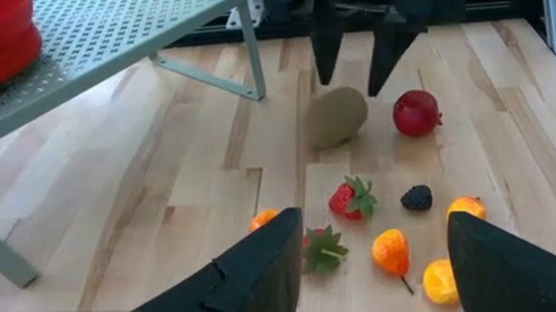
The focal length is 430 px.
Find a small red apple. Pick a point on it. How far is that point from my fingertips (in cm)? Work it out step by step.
Where the fingertips would meet: at (376, 227), depth ≈ 11.0 cm
Small red apple: at (417, 113), depth ≈ 42.3 cm
Ahead = object depth - fingertip depth = 42.3 - 11.0 = 31.3 cm
Right of the fingertips ≈ 6.9 cm
Down from the fingertips ≈ -5.7 cm
Total distance = √(ahead² + right² + down²) = √(31.3² + 6.9² + (-5.7)²) = 32.6 cm
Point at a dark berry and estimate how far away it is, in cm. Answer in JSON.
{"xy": [417, 196], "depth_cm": 36.5}
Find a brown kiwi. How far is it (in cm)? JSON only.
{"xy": [336, 116], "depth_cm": 45.2}
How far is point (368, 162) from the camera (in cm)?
42.5
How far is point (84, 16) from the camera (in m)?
0.406
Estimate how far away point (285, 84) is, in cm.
54.5
